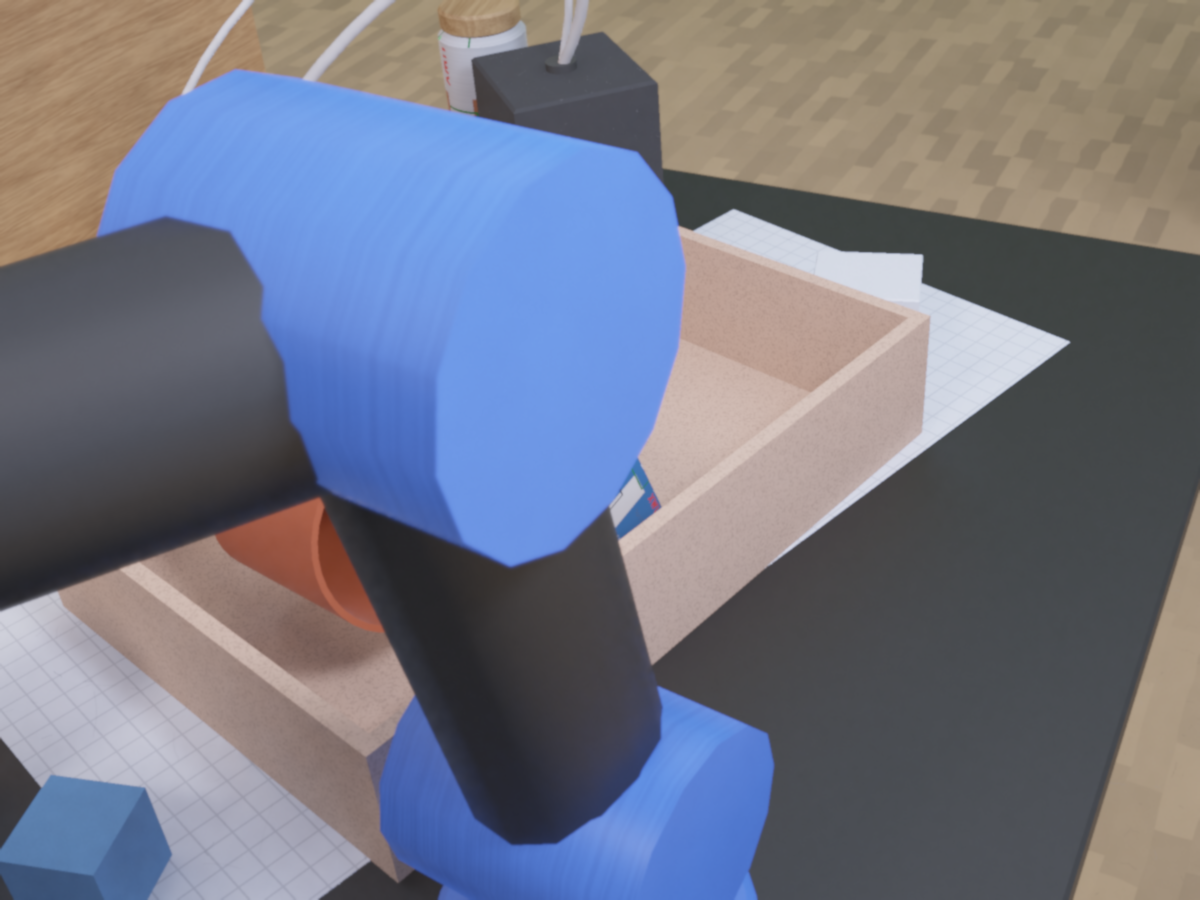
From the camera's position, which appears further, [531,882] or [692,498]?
[692,498]

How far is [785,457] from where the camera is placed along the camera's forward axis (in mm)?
677

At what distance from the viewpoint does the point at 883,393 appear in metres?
0.729

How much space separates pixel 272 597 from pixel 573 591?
0.385m

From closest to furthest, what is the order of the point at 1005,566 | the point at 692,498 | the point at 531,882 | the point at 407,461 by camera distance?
the point at 407,461
the point at 531,882
the point at 692,498
the point at 1005,566

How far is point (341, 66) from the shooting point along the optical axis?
2.955m

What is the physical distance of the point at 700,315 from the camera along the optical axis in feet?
2.780

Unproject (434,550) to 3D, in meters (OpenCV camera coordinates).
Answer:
(-0.038, 0.023, 0.329)

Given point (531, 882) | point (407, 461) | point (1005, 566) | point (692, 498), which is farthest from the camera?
point (1005, 566)

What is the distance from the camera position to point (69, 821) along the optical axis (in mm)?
552

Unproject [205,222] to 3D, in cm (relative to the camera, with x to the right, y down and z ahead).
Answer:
(-8.1, -4.7, 29.2)

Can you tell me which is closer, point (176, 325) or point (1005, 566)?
point (176, 325)

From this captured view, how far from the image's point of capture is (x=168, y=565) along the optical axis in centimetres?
73.4

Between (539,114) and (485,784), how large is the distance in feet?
1.780

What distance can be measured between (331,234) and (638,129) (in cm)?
63.9

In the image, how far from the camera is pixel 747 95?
8.792 feet

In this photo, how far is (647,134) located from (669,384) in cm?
17.1

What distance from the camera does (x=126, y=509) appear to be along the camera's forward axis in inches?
11.18

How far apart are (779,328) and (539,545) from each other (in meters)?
0.519

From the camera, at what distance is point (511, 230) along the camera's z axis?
26.6cm

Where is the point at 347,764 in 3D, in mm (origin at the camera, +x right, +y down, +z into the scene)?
(-96, 120, 542)

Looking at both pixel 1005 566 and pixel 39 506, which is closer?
pixel 39 506

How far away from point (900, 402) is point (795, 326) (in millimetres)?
82
